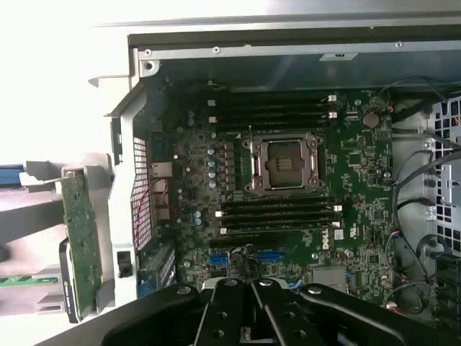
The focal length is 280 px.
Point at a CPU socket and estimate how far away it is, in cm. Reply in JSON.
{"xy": [284, 158], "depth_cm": 35.7}
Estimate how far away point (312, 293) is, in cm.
10.3
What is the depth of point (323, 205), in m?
0.359
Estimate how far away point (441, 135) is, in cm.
36.3
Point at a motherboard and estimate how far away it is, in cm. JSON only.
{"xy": [271, 183], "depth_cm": 35.8}
